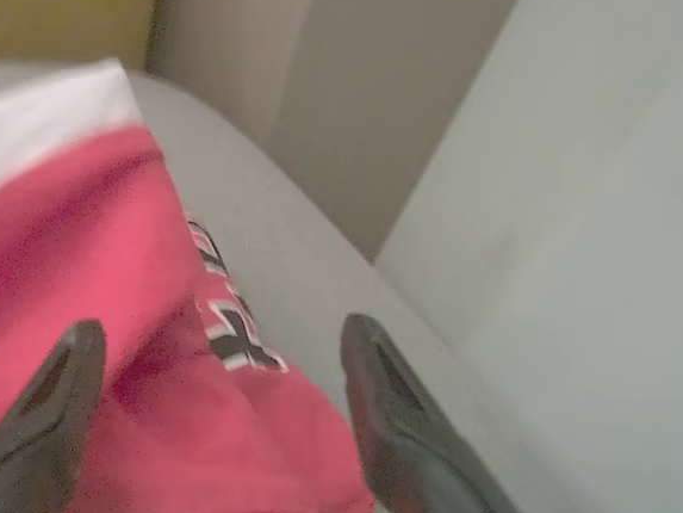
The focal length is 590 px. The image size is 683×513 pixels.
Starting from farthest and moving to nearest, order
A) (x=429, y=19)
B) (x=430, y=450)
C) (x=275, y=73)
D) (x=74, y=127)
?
(x=429, y=19)
(x=275, y=73)
(x=74, y=127)
(x=430, y=450)

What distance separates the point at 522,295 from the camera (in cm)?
64.6

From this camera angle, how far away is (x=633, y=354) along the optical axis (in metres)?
0.58

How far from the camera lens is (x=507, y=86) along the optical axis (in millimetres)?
622

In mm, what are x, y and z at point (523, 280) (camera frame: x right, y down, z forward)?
(180, 26, 644)

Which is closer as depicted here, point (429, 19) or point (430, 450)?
point (430, 450)

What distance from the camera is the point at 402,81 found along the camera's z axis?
1.854ft

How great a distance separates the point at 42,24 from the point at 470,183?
0.45m

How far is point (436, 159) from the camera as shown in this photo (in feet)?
2.26

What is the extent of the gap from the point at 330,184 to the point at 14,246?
485 millimetres

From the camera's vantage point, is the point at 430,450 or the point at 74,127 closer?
the point at 430,450

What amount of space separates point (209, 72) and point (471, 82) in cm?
27.6

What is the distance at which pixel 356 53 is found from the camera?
0.50m

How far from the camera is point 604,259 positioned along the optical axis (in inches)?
23.06

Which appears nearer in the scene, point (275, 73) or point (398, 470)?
point (398, 470)

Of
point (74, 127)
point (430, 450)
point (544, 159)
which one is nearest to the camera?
point (430, 450)

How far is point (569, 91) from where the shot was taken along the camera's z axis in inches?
22.98

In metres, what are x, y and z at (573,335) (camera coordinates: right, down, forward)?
(0.218, 0.077, 0.616)

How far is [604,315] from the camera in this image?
23.35 inches

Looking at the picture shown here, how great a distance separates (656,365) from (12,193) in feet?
1.89

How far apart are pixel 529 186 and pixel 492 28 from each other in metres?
0.15

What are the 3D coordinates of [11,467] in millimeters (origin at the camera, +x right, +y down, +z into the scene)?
(-42, 27, 67)

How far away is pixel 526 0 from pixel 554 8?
1.19 inches
